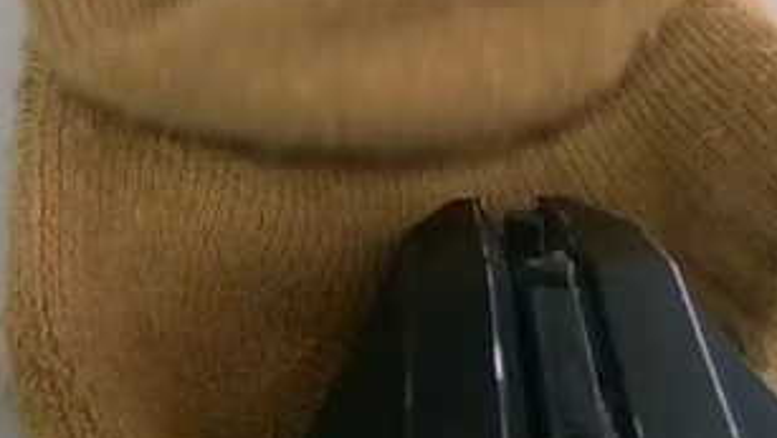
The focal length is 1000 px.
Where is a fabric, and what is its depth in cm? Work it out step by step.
Pixel: (302, 39)
Edge pixels: (8, 295), (773, 21)
Span in the image = sqrt((773 - 8)^2 + (295 - 21)^2) = 813 px
Physical span: about 7.9 cm
Distance from the camera = focal length * physical span / span in the image = 1000 * 7.9 / 813 = 9.7 cm
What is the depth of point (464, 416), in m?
0.06
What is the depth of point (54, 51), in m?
0.10
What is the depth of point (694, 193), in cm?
10.1
